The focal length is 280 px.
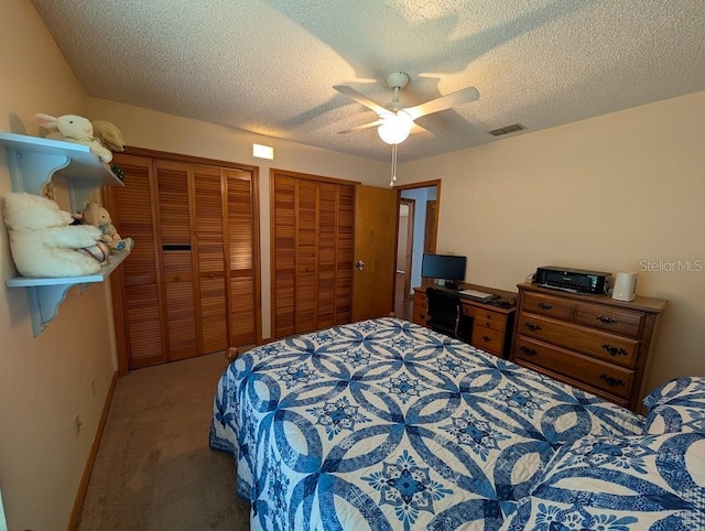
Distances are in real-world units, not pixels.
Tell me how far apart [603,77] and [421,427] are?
2.29 meters

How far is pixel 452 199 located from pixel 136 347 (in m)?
3.78

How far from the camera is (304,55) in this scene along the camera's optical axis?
1562mm

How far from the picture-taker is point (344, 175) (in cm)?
367

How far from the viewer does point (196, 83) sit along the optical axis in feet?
6.27

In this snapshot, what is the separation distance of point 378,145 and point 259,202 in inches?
59.9

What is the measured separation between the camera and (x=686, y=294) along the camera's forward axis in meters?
1.96

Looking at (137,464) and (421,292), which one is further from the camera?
(421,292)

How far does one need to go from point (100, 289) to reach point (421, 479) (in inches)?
106

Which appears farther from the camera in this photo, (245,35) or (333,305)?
(333,305)

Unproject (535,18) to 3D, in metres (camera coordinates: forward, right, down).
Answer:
(1.24, 0.83, -1.11)

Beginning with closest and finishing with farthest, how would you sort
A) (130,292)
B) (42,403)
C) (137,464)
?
(42,403) < (137,464) < (130,292)

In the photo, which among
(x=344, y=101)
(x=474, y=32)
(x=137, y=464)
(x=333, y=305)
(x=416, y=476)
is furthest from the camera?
(x=333, y=305)

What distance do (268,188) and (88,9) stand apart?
1887mm

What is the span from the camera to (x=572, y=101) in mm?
2025

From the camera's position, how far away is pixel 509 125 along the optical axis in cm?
250

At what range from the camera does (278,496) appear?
0.97m

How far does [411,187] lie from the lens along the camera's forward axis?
12.9ft

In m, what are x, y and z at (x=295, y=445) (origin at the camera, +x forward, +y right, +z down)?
(0.98, -0.20, 0.64)

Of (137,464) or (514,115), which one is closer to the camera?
(137,464)

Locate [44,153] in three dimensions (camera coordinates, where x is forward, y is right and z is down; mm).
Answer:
(1010, -1125, -409)

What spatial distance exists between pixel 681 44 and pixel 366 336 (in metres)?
2.29

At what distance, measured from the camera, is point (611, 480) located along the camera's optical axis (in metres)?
0.62
